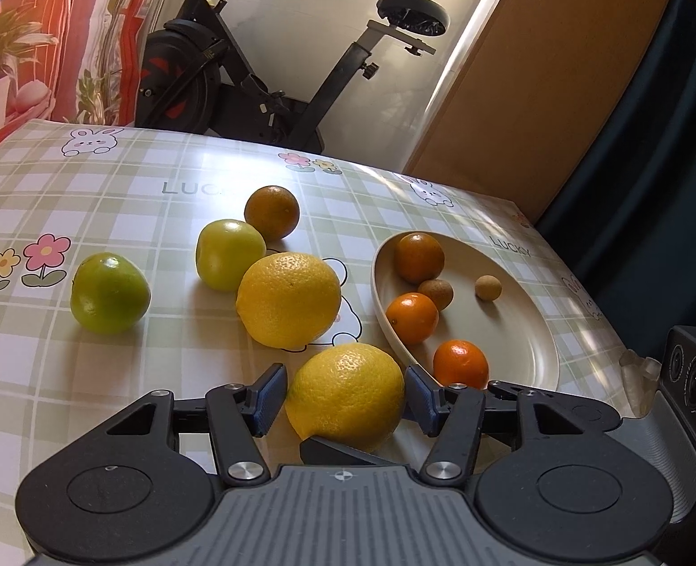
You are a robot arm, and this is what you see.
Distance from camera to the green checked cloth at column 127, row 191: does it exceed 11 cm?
Yes.
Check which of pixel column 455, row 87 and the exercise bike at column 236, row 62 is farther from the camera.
The exercise bike at column 236, row 62.
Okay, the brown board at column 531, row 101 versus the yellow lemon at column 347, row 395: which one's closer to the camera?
The yellow lemon.
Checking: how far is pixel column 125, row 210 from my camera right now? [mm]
228 mm.
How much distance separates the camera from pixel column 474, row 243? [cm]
41.1 cm.
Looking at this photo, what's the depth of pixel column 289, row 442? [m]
0.161 m.
